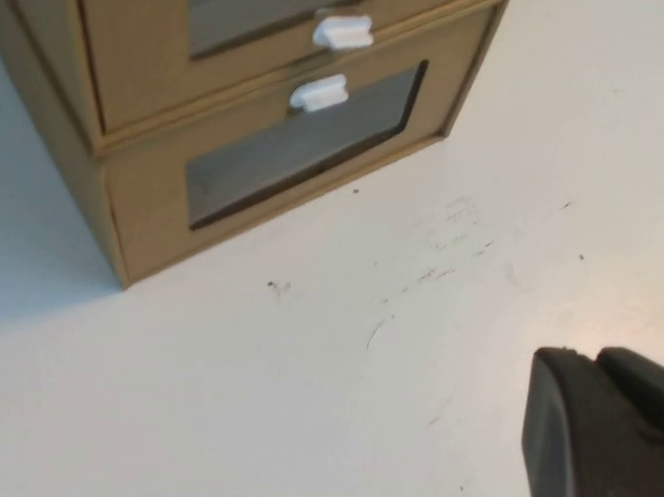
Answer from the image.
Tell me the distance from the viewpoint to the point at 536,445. 0.112 m
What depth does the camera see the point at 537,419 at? 0.112 m
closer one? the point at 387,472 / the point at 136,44 the point at 136,44
